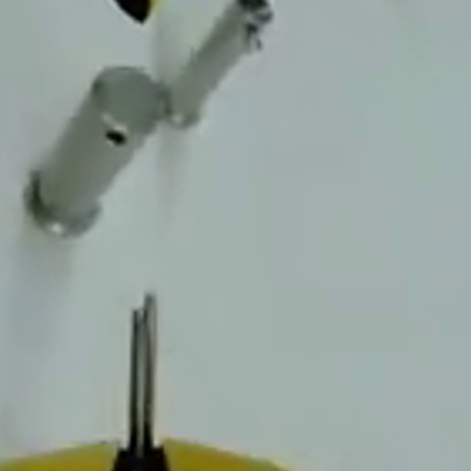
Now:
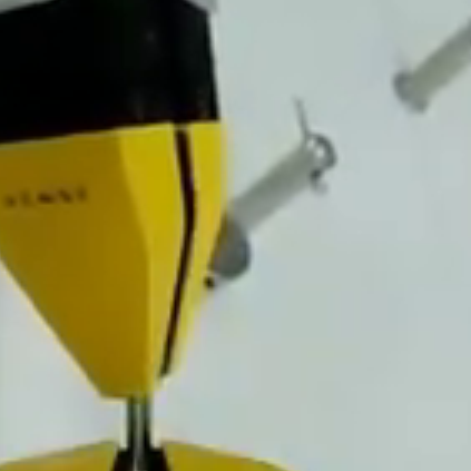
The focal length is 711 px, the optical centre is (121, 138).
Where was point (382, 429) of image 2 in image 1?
[362, 314]
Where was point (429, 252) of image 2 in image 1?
[413, 128]
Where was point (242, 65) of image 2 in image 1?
out of view
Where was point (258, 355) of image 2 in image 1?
[213, 235]
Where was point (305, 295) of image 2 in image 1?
[267, 172]
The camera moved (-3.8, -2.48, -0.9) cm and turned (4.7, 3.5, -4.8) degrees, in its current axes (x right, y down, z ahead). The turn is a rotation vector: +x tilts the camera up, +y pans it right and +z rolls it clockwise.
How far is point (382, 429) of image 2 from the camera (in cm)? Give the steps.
In image 1: (362, 314)
Lens distortion: too large to triangulate
Depth ≈ 25.9 cm
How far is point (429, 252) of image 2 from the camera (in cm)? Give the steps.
In image 1: (413, 128)
Lens distortion: too large to triangulate
Depth ≈ 32.9 cm
